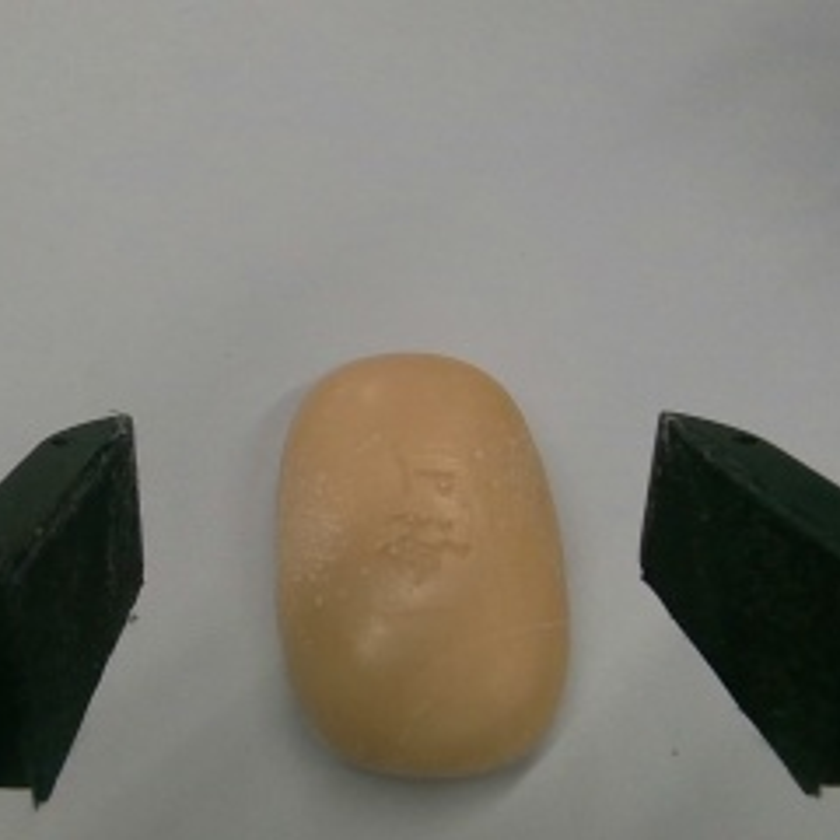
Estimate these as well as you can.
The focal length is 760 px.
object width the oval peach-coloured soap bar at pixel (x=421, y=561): 5.6 cm
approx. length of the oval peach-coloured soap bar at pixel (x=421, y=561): 8.9 cm
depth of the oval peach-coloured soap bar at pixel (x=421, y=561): 14.4 cm
